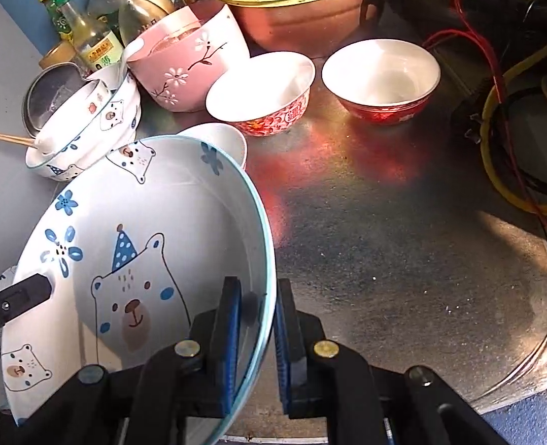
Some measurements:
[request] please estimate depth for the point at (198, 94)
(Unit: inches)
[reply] ~13.5 in
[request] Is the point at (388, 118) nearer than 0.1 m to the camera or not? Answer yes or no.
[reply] no
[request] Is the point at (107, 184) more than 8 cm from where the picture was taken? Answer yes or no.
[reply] yes
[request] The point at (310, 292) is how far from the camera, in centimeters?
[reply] ~21.9 cm
